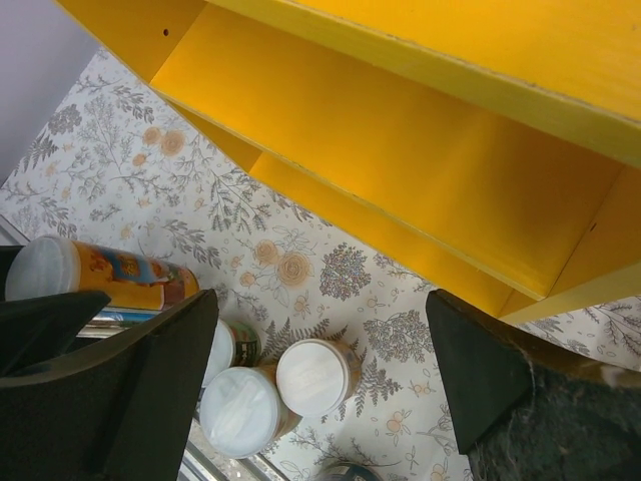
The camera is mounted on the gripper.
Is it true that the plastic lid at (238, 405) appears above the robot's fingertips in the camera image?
no
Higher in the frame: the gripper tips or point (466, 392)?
the gripper tips
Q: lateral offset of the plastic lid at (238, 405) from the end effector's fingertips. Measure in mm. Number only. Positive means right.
-74
